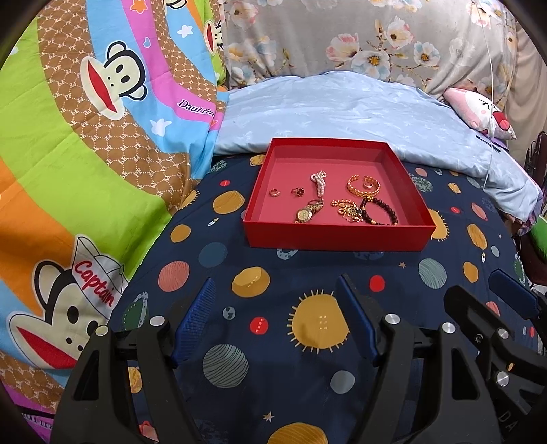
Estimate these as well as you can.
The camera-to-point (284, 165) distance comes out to forty-one centimetres.
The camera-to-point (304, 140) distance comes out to thirty-nine centimetres.
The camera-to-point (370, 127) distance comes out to forty-six centimetres.
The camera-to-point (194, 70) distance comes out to fifty-four centimetres.
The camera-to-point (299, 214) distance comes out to twenty-nine centimetres.
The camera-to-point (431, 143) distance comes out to forty-one centimetres.
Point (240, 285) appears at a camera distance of twenty-four centimetres.
